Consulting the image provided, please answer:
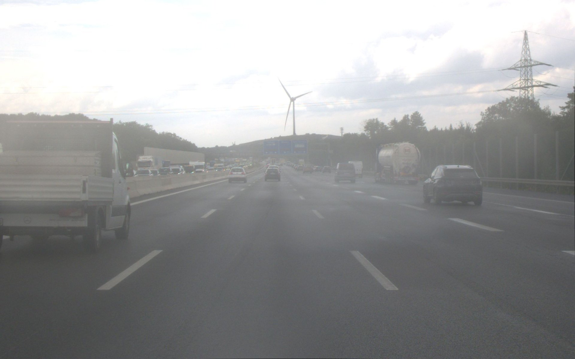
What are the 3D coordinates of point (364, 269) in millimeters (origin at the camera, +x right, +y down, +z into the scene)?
(1153, 1364, 14973)

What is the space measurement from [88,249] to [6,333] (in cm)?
722

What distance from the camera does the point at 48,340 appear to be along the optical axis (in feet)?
28.6

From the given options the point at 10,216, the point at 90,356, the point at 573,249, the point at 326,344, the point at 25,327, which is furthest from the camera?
the point at 573,249

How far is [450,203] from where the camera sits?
129 feet

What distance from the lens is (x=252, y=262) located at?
53.0ft

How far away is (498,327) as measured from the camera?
30.9ft

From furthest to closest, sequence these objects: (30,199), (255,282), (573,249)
(573,249), (30,199), (255,282)

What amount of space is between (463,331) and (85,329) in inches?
136

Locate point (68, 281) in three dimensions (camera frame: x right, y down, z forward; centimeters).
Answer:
(-279, 135, 1320)

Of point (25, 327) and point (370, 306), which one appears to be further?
point (370, 306)

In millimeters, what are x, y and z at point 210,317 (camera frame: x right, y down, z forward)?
(-734, 1371, 9977)

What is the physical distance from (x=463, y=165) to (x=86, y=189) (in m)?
25.9

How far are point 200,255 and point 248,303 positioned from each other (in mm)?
6208

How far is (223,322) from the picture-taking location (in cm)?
978

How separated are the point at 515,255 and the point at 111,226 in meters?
7.16

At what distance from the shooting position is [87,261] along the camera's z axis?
16.0 meters

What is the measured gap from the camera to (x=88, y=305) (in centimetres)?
1111

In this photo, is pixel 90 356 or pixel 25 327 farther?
pixel 25 327

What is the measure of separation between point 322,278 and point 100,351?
19.2ft

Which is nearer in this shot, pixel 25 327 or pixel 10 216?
pixel 25 327

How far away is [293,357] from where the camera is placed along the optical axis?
311 inches

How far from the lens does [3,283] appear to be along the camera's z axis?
1290cm
